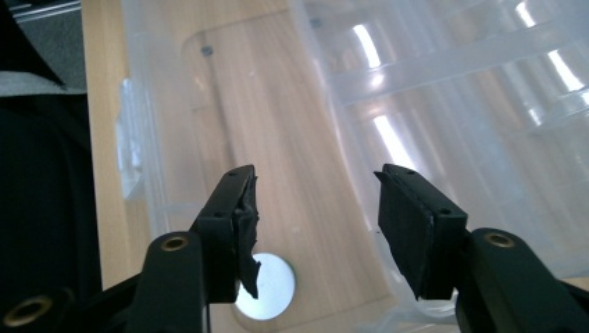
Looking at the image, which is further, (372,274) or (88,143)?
(88,143)

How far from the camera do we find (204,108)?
0.30 m

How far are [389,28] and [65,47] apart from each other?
126.6 cm

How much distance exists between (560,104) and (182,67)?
0.37 m

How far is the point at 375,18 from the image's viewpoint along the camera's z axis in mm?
324

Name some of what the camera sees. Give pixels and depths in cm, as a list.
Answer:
- disc (272, 286): 23.5 cm

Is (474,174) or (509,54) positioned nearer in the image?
(474,174)

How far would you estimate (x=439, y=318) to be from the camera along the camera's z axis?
231 mm

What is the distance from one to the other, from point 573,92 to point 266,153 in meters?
0.30

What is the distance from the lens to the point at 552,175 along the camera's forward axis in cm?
26.6

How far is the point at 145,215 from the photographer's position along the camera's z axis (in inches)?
10.45

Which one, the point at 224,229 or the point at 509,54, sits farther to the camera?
the point at 509,54

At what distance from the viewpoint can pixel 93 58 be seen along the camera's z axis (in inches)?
12.63

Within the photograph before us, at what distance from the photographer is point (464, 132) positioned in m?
0.28

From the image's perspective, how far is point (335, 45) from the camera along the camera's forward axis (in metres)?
0.32

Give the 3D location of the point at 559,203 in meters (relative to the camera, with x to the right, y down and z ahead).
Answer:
(0.228, 0.032, 0.258)

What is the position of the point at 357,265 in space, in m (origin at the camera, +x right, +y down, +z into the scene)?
(0.052, 0.081, 0.246)

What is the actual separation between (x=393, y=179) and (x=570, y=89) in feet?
1.05
